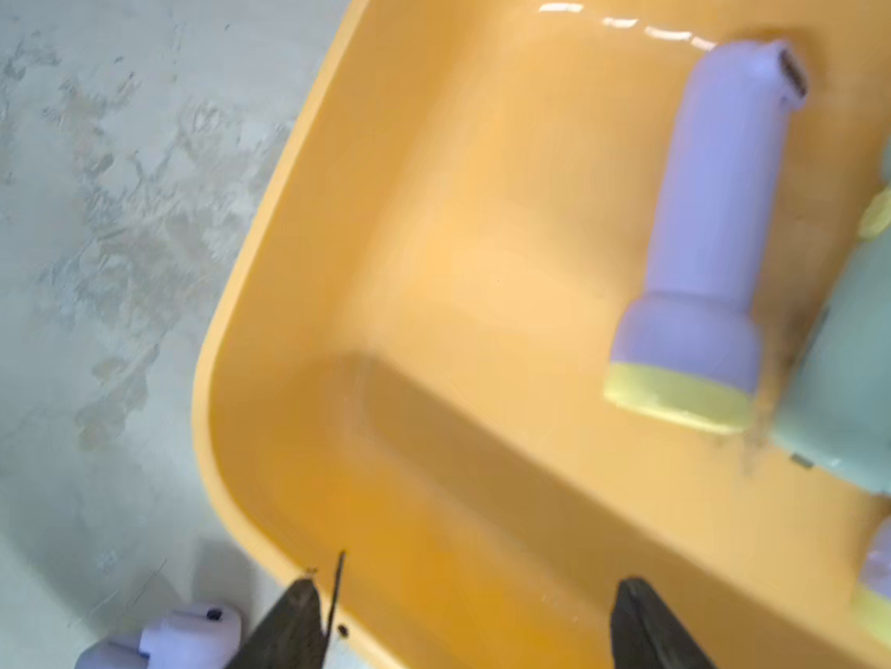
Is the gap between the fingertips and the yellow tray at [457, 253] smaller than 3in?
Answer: no
